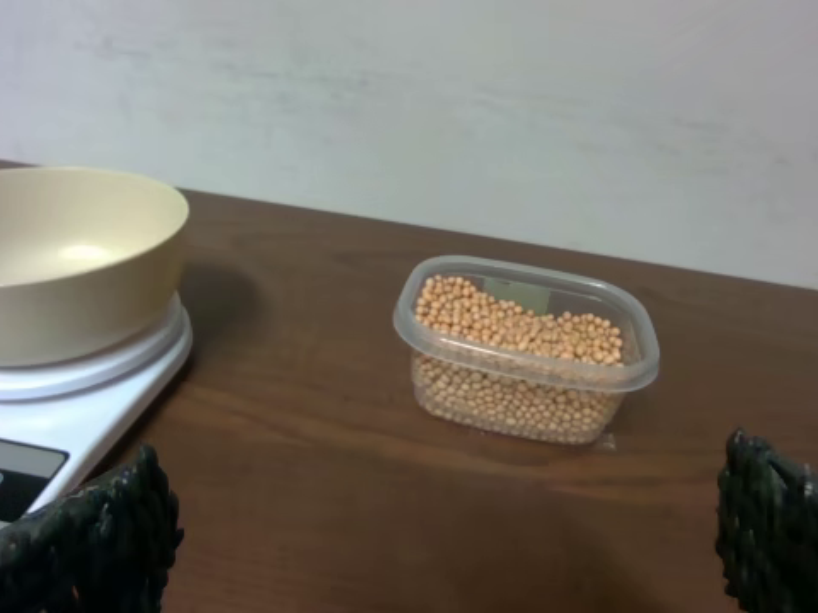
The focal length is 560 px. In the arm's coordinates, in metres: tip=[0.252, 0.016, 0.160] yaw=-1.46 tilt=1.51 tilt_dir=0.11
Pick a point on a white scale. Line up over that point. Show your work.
White scale: at (5, 431)
Spot straight below the gripper: below the image
Offset right in the image ≈ -0.207 m
Offset up in the image ≈ 0.145 m
Image right, in the arm's axes = (cos(yaw), sin(yaw)) = (cos(-1.46), sin(-1.46)) = (0.111, -0.994)
Image up, in the arm's axes = (-sin(yaw), cos(yaw)) = (0.994, 0.111)
Move = offset right · image right + offset up · image up = -0.207 · (0.111, -0.994) + 0.145 · (0.994, 0.111) = (0.121, 0.222) m
Goal = tip + move = (0.252, 0.016) + (0.121, 0.222) = (0.373, 0.238) m
Length of the move = √(0.121² + 0.222²) = 0.253 m
Lined up before the move (within 0.02 m)? 0.253 ≥ 0.02, so no
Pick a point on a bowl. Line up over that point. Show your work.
Bowl: at (40, 247)
Spot straight below the gripper: below the image
Offset right in the image ≈ -0.263 m
Offset up in the image ≈ 0.275 m
Image right, in the arm's axes = (cos(yaw), sin(yaw)) = (cos(-1.46), sin(-1.46)) = (0.111, -0.994)
Image up, in the arm's axes = (-sin(yaw), cos(yaw)) = (0.994, 0.111)
Move = offset right · image right + offset up · image up = -0.263 · (0.111, -0.994) + 0.275 · (0.994, 0.111) = (0.244, 0.292) m
Goal = tip + move = (0.252, 0.016) + (0.244, 0.292) = (0.496, 0.308) m
Length of the move = √(0.244² + 0.292²) = 0.381 m
Lined up before the move (within 0.02 m)? 0.381 ≥ 0.02, so no
